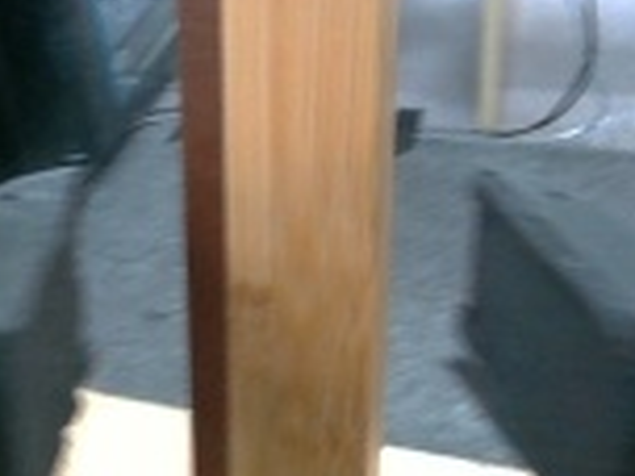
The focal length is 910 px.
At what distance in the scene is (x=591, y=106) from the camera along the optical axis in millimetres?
1634

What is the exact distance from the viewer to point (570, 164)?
59.68 inches

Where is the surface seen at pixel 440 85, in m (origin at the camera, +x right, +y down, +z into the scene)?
(0.223, -0.286, 1.719)

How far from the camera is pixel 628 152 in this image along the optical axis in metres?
1.53

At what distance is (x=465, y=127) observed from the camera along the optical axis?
1616mm

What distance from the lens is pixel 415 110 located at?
1.67 m

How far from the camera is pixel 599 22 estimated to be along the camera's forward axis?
1828 mm

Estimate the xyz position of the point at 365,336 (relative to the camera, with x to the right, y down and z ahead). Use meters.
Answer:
(0.004, 0.010, 0.092)

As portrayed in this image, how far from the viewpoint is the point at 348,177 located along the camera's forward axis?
8.7cm

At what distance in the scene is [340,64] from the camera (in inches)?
3.31

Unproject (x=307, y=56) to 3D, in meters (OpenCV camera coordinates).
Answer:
(-0.001, -0.017, 0.084)

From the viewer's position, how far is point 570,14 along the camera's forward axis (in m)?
1.85
